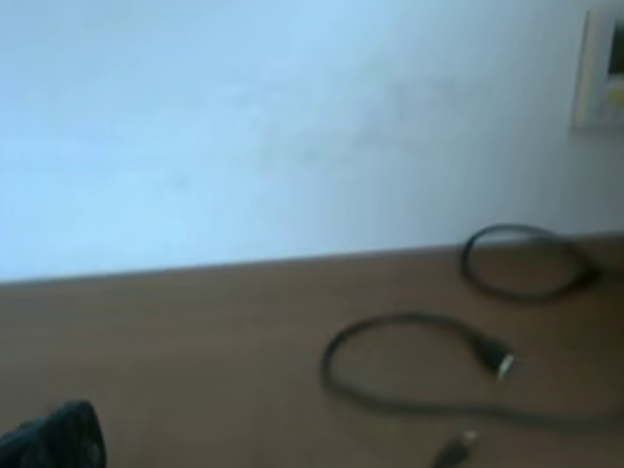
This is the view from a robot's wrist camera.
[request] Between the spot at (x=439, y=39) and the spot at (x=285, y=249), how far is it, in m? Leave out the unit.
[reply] 0.278
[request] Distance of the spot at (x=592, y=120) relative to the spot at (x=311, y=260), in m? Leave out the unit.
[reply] 0.344
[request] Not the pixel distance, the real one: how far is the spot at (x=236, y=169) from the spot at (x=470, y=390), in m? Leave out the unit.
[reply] 0.320
